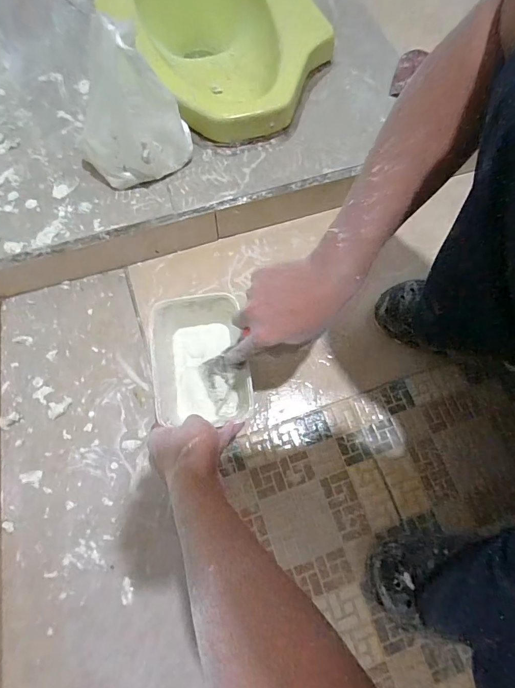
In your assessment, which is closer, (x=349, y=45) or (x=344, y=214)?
(x=344, y=214)

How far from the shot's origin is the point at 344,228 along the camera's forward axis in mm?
377

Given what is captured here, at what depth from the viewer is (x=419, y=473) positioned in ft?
1.727

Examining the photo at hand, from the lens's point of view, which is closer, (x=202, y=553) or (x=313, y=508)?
(x=202, y=553)

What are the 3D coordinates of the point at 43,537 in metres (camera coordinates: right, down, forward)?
(-0.266, 0.240, 0.484)

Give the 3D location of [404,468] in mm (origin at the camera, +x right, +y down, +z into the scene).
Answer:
(196, 166, 529)

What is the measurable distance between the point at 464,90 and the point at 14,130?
635 mm

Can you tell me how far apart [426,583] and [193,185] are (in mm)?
592

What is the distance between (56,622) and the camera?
17.97 inches

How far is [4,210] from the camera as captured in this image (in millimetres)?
556

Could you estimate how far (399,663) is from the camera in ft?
1.511

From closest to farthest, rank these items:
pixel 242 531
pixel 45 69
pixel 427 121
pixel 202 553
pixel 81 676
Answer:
pixel 202 553 → pixel 242 531 → pixel 427 121 → pixel 81 676 → pixel 45 69

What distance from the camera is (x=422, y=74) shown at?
1.110 ft

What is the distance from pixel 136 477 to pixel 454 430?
438 mm

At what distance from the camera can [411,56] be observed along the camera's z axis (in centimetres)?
67.6

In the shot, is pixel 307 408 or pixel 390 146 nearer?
pixel 390 146

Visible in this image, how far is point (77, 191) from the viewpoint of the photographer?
1.874 ft

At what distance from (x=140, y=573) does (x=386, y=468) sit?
0.338 m

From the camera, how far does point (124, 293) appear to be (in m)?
0.598

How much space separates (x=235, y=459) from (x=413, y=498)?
238mm

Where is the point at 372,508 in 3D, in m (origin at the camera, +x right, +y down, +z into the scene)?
(0.149, 0.213, 0.513)

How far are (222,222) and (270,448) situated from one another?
34.1 cm

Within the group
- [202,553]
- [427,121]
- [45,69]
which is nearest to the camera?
[202,553]
